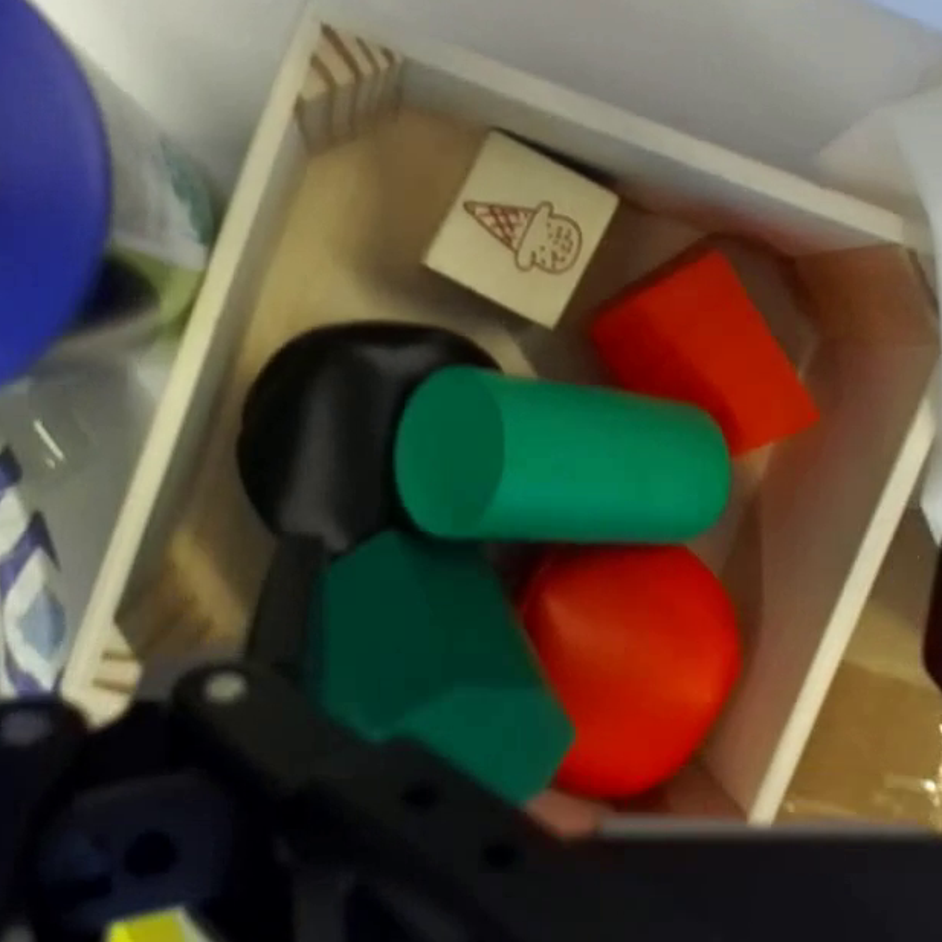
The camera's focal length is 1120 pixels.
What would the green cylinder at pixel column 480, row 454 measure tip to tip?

6.8 centimetres.

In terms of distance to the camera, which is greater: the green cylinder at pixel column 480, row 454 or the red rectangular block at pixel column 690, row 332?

The red rectangular block.

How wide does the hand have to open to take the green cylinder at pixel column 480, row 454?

2.9 centimetres.

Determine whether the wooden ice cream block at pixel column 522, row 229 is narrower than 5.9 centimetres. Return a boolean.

True

